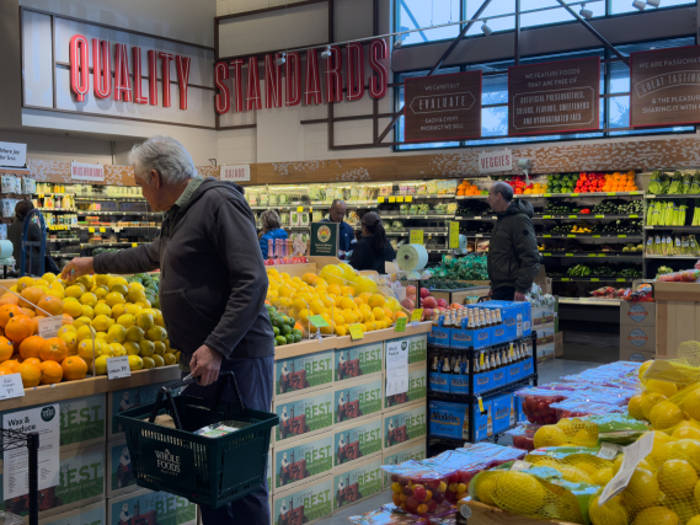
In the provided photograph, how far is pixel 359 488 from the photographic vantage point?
13.0 feet

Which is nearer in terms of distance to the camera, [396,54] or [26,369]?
[26,369]

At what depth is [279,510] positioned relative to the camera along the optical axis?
136 inches

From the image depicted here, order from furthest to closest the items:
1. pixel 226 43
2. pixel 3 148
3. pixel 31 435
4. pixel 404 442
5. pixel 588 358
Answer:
pixel 226 43 → pixel 3 148 → pixel 588 358 → pixel 404 442 → pixel 31 435

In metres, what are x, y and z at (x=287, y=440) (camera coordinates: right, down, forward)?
(-0.32, 0.92, 3.50)

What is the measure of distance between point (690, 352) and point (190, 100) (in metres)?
13.3

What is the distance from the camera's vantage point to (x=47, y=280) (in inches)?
132

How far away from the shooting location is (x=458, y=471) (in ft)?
7.00

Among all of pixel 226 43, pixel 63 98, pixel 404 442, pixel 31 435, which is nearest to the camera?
pixel 31 435

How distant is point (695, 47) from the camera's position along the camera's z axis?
27.1 ft

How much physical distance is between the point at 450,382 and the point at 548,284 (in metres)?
5.44

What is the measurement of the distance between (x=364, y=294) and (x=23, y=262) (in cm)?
519

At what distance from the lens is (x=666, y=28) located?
990cm

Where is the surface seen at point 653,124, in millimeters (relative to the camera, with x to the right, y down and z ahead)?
(3721, -1688, 8446)

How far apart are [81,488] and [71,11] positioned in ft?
37.6

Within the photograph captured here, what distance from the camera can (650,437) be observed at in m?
1.27

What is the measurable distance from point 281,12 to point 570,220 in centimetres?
731

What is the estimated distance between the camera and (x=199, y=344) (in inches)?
98.0

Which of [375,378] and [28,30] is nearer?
[375,378]

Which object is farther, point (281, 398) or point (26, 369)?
point (281, 398)

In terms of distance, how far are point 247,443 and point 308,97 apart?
1179 centimetres

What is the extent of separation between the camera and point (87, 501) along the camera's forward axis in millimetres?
2736

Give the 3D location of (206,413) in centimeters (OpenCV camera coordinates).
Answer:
(-51, 54, 242)
